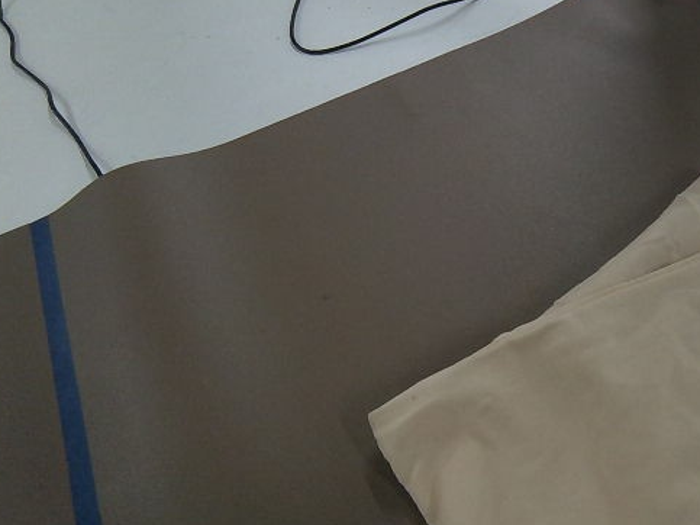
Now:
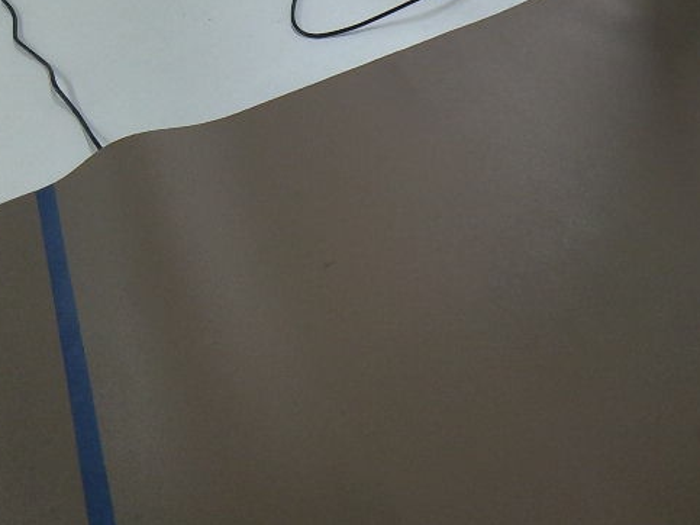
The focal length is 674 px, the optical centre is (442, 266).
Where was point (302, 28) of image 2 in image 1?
[301, 44]
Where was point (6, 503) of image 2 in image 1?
out of view
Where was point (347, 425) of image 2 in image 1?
[348, 468]
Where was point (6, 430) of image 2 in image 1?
[1, 474]
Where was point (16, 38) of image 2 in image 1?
[14, 60]
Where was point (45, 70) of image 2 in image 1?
[44, 92]
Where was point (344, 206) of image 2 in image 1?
[343, 236]
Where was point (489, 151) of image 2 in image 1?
[491, 176]
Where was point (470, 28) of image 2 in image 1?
[470, 48]
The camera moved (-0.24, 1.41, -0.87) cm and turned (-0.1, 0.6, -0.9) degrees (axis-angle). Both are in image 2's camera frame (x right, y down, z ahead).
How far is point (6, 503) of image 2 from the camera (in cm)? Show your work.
In image 1: out of view, so can't triangulate
Depth by eye: about 27.1 cm
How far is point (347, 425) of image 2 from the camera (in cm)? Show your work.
In image 1: (348, 468)
Lens distortion: small
With the camera's turn undone = (348, 468) rotated by (0.1, -0.6, 0.9) degrees = (338, 465)
Shift in y = 465 - 425 = 40 px
Pixels from centre = 465 - 266 = 199 px
Depth = (focal length * move down - pixels from centre * move ahead) / shift = (674 * 1.41 - 199 * (-0.87)) / 40 = (950.34 - (-173.13)) / 40 = 1123.47 / 40 = 28.1 cm
